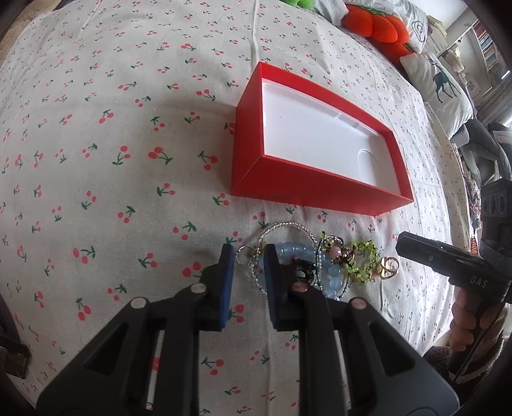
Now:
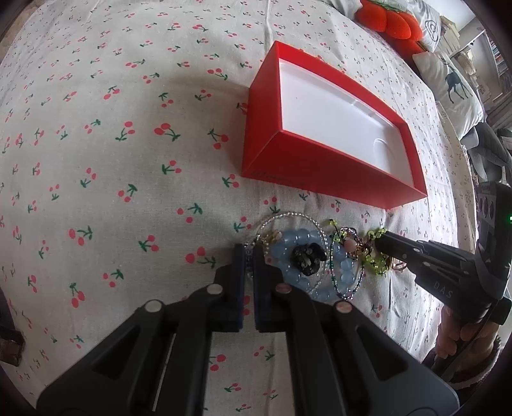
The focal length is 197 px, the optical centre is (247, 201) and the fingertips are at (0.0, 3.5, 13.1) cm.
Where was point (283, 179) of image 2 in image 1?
[269, 195]
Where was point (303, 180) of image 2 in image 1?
[290, 195]
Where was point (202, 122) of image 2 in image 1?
[193, 144]
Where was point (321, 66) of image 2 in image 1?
[304, 83]
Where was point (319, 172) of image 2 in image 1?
[302, 188]
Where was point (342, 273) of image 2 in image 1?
[330, 278]
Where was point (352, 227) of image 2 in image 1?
[337, 236]
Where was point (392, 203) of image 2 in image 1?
[379, 210]
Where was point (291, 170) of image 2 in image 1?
[276, 188]
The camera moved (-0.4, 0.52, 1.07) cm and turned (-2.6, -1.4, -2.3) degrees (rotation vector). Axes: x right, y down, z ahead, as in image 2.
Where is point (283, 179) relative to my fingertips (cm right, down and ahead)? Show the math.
In image 1: (269, 195)
Lens distortion: small
Without the rotation = (269, 195) rotated by (2.6, 1.4, 2.3) degrees = (274, 187)
Parallax in x = 274 - 283 = -9 px, too small to triangulate
Depth ≈ 13.2 cm
Right of the camera = (x - centre x) * depth / focal length = (283 - 247) * 13.2 / 197 = 2.4 cm
Down from the camera = (y - centre y) * depth / focal length = (179 - 201) * 13.2 / 197 = -1.5 cm
Offset = (right, down, depth) - fingertips = (2.4, -1.5, 13.2) - (0.0, 3.5, 13.1) = (2.4, -5.0, 0.1) cm
Between the fingers? no
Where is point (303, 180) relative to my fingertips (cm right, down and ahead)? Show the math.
In image 1: (290, 195)
Lens distortion: small
Without the rotation = (290, 195) rotated by (2.6, 1.4, 2.3) degrees = (296, 188)
Parallax in y = 188 - 180 = 8 px, too small to triangulate
Depth ≈ 13.1 cm
Right of the camera ≈ 3.9 cm
Down from the camera ≈ -1.5 cm
Offset = (right, down, depth) - fingertips = (3.9, -1.5, 13.1) - (0.0, 3.5, 13.1) = (3.9, -5.0, 0.0) cm
Between the fingers? no
